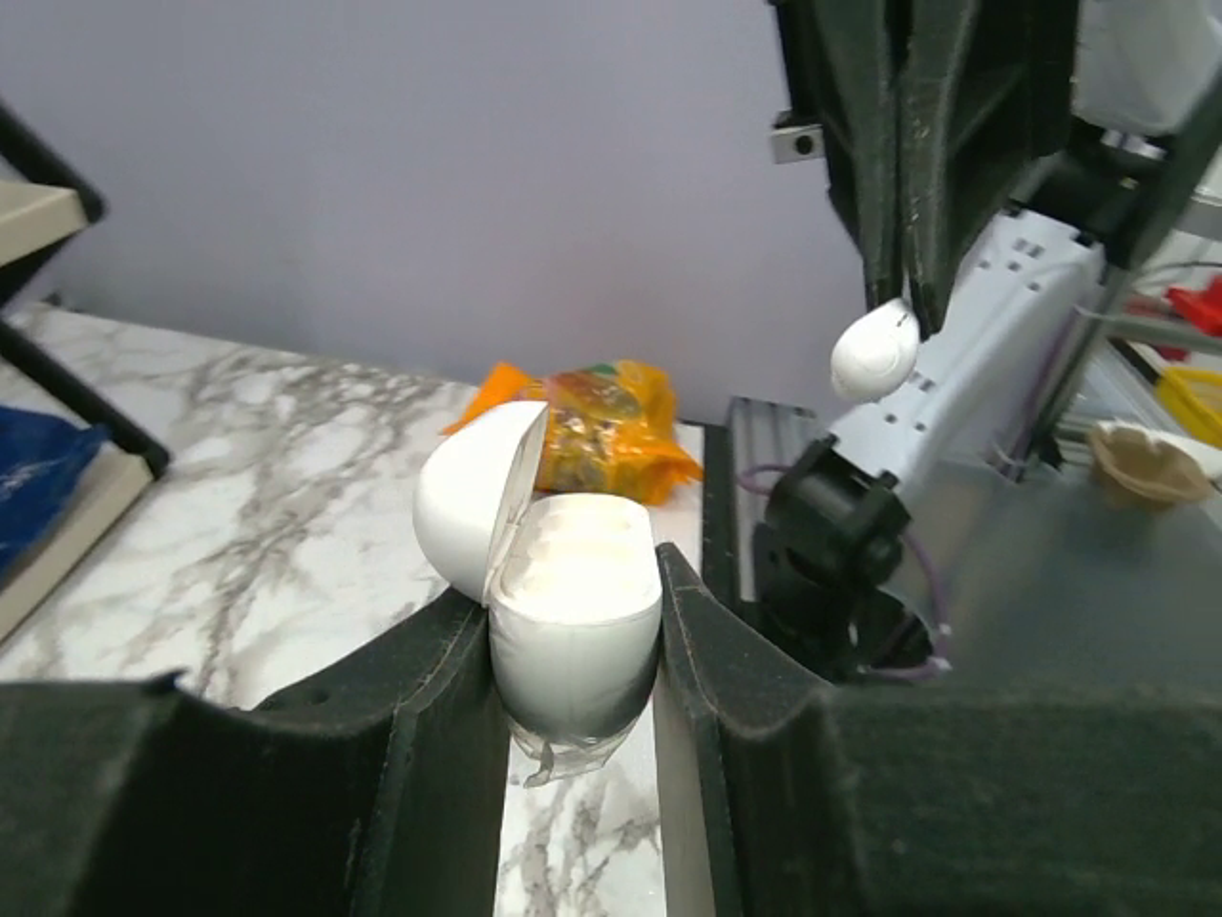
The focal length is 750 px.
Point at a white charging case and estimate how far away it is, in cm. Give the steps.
Position in the image: (562, 568)
Edge pixels: (476, 420), (633, 718)
Span in the image = √((633 − 476)² + (718 − 420)²) = 337 px
Real span ≈ 4.8 cm
Depth = focal length × real span / span in the image = 750 × 4.8 / 337 = 10.7 cm
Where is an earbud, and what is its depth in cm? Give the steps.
Position in the image: (875, 348)
Edge pixels: (833, 384), (917, 327)
Span in the image = √((917 − 833)² + (384 − 327)²) = 102 px
Real span ≈ 2.0 cm
Depth = focal length × real span / span in the image = 750 × 2.0 / 102 = 14.7 cm
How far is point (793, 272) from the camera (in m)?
0.717
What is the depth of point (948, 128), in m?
0.152
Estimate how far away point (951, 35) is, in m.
0.150
